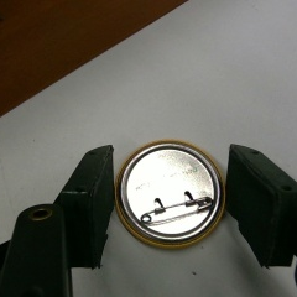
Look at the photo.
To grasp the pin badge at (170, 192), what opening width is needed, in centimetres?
3.6 cm, roughly.
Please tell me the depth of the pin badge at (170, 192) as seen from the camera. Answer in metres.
0.093 m, roughly.
